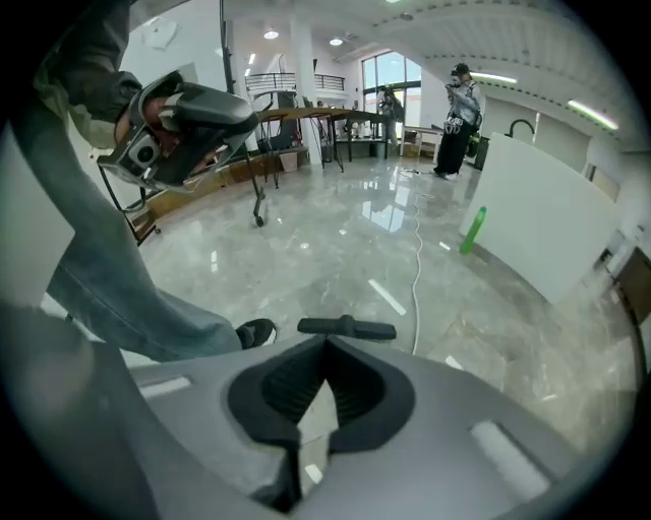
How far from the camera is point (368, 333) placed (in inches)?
14.53

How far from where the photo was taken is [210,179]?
1653mm

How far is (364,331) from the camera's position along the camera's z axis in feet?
1.217
